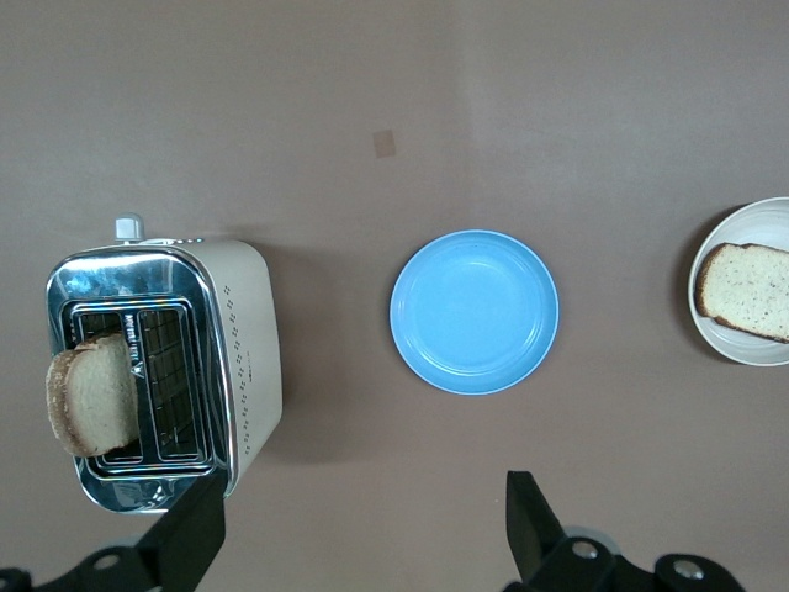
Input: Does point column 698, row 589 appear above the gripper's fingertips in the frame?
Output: no
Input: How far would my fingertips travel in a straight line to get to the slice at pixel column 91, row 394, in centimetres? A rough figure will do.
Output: 34 cm
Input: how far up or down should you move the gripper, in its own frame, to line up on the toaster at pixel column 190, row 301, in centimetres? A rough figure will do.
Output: up 4 cm
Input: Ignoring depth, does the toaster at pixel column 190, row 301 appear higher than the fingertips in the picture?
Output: yes
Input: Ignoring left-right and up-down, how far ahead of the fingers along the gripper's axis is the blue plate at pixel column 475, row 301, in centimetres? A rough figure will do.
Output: 42 cm
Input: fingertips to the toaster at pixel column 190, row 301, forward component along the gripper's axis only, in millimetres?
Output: 247 mm
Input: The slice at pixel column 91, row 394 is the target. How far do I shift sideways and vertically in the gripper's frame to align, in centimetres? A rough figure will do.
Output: left 25 cm / down 4 cm
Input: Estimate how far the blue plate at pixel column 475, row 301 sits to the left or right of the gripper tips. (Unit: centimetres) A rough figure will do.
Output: right 10 cm
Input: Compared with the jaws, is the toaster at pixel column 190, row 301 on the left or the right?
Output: left
